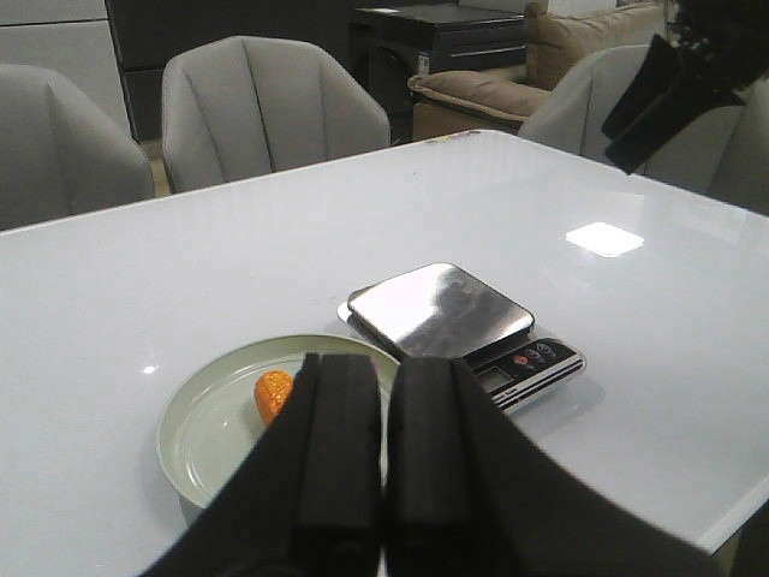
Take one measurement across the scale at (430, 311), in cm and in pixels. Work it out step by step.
Real size ≈ 19.3 cm
Edges: (380, 282), (549, 389)
Size in the image = sqrt((549 - 380)^2 + (389 - 282)^2) = 200 px
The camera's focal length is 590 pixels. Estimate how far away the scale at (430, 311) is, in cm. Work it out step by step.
Distance = focal length * real size / size in the image = 590 * 19.3 / 200 = 56.9 cm
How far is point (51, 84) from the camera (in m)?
1.022
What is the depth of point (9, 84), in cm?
99.1
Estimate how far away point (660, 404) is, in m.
0.498
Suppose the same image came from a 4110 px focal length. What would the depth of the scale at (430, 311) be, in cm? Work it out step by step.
Distance = focal length * real size / size in the image = 4110 * 19.3 / 200 = 396.6 cm
